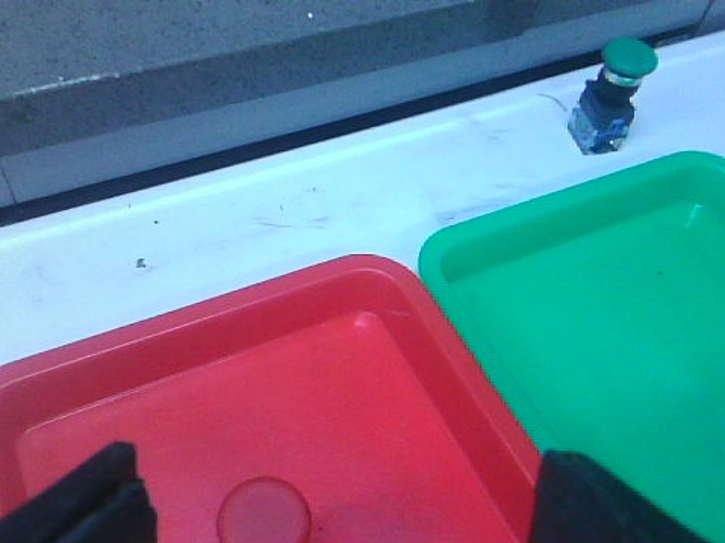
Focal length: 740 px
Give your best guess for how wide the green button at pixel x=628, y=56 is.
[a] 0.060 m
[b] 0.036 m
[b]
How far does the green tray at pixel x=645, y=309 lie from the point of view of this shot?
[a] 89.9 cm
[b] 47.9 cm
[b]
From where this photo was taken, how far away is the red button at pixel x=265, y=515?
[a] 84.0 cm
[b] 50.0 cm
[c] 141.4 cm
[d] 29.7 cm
[d]
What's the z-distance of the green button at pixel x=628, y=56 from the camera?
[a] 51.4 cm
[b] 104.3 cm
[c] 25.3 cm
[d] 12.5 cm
[a]
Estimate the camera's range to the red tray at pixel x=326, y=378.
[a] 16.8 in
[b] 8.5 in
[a]
